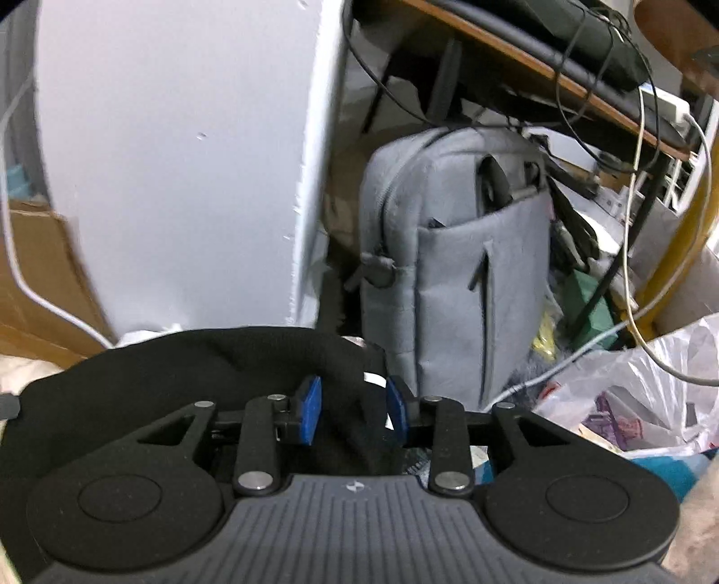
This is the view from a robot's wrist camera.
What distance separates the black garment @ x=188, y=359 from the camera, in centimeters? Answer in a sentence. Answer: The range from the camera to the black garment @ x=188, y=359 is 19.9cm.
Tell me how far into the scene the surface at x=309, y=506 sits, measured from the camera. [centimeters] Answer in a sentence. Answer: Looking through the camera, the surface at x=309, y=506 is about 4.9cm away.
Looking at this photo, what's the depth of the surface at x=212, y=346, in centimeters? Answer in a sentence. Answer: From where the picture was taken, the surface at x=212, y=346 is about 20.3cm away.
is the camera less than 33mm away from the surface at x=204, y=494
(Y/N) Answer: N.
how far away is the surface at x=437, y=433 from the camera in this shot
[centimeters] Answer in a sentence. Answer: The distance between the lens and the surface at x=437, y=433 is 7.5cm.
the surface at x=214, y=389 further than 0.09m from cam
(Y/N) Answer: Y.
